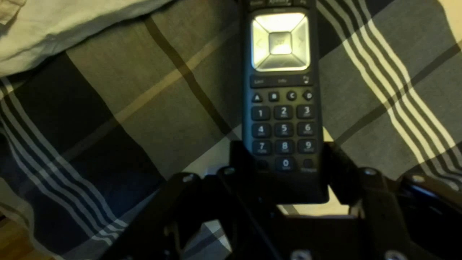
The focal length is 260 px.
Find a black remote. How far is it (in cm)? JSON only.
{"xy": [283, 140], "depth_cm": 14.9}
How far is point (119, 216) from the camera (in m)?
0.265
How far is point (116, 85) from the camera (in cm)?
24.8
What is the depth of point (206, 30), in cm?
24.8
